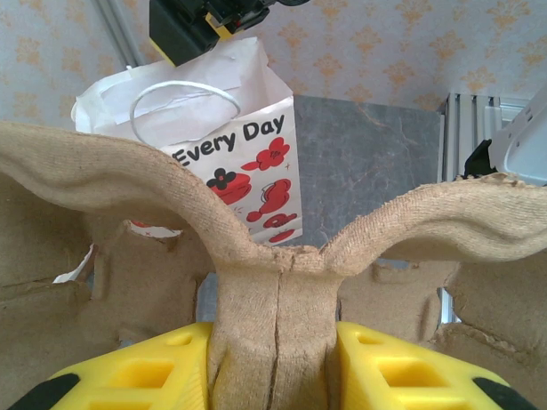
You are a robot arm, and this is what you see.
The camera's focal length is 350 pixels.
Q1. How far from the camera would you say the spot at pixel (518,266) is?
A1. About 11.6 cm

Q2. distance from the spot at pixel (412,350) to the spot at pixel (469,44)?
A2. About 69.6 cm

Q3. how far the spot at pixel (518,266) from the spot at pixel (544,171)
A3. About 31.9 cm

